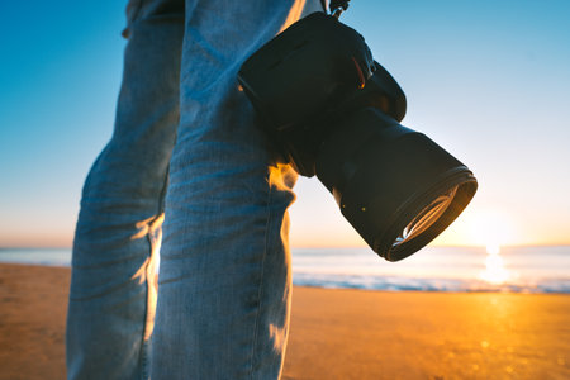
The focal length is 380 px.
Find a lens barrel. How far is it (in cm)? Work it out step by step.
Position in the image: (392, 181)
Opposite edges: (329, 137), (450, 223)
Size in the image = √((450 − 329)² + (223 − 137)²) = 148 px
Physical size ≈ 10.5 cm
Depth = focal length × physical size ÷ size in the image = 380 × 10.5 ÷ 148 = 27.0 cm
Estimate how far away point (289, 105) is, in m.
0.263
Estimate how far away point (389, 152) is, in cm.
26.8
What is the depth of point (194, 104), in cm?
28.5
